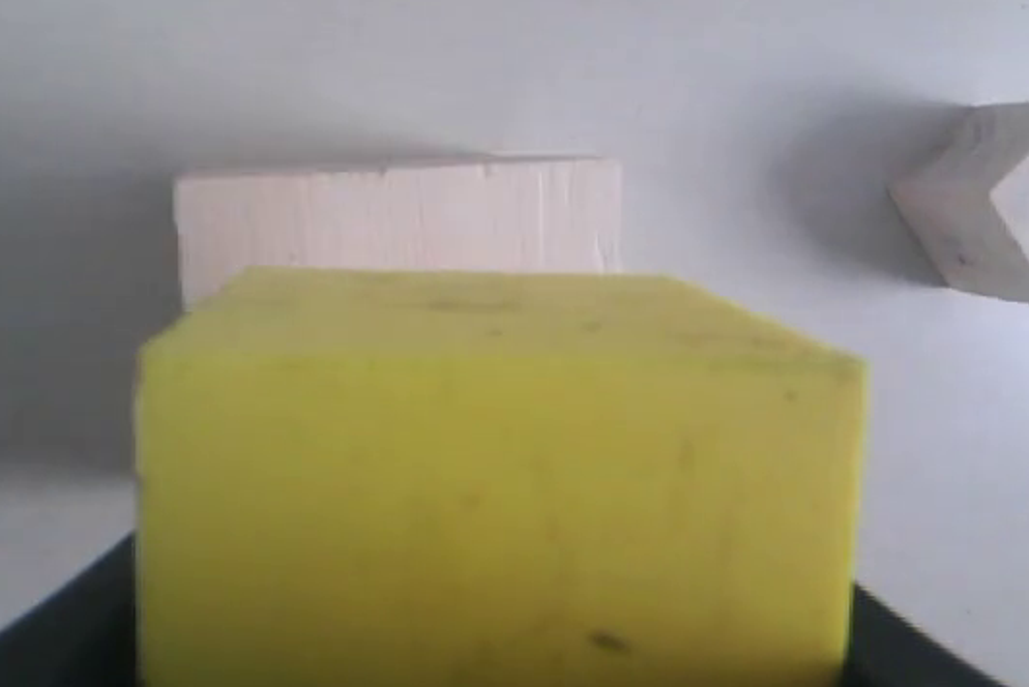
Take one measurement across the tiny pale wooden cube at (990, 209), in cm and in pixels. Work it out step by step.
Physical size ≈ 5.3 cm
Edge pixels: (990, 107), (990, 295)
Size in pixels = 295 − 107 = 188 px
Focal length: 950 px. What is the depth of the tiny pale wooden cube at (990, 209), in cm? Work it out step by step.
Depth = focal length × physical size / size in pixels = 950 × 5.3 / 188 = 26.8 cm
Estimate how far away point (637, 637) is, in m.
0.076
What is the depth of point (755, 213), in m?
0.270
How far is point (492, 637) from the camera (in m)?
0.075
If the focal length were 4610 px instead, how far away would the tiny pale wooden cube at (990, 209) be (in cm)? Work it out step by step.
Depth = focal length × physical size / size in pixels = 4610 × 5.3 / 188 = 130.0 cm
